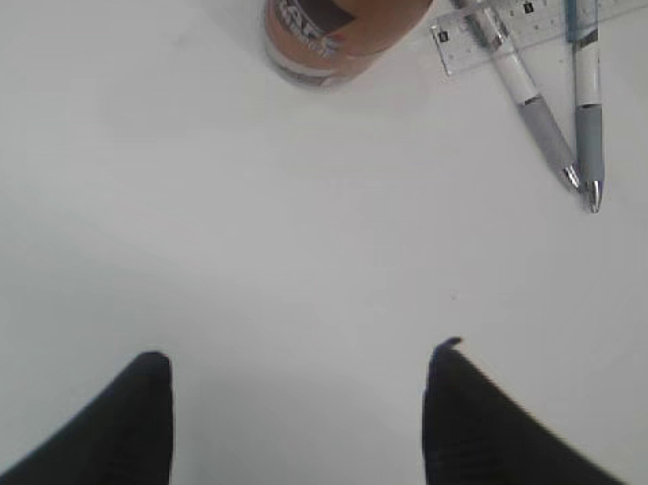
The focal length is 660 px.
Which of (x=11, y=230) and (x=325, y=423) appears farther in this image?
(x=325, y=423)

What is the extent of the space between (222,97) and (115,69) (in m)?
0.050

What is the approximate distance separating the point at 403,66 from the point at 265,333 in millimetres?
150

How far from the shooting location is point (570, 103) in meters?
0.362

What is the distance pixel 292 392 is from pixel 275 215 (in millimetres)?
85

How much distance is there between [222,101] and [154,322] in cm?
10.8

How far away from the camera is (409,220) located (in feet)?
1.104

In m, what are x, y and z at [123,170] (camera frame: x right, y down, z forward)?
(-0.092, -0.033, 0.300)

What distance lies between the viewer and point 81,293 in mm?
295

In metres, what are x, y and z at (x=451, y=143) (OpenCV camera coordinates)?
(0.065, -0.051, 0.343)

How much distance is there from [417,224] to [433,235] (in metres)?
0.010

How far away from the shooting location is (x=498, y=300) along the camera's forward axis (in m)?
0.349

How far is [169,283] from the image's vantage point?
305mm

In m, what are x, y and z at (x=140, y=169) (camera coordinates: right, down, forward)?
(-0.085, -0.034, 0.302)

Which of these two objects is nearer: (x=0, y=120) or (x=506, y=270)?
(x=0, y=120)

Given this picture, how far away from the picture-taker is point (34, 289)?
0.289m

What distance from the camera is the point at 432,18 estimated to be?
0.341m

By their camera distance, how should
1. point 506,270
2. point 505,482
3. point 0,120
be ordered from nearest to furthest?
point 505,482, point 0,120, point 506,270

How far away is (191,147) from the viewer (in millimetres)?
308

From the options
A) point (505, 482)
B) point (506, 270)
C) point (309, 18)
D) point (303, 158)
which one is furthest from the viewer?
point (506, 270)

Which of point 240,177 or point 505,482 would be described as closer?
point 505,482

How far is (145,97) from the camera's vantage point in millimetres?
303

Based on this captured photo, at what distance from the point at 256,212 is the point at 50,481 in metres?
0.243
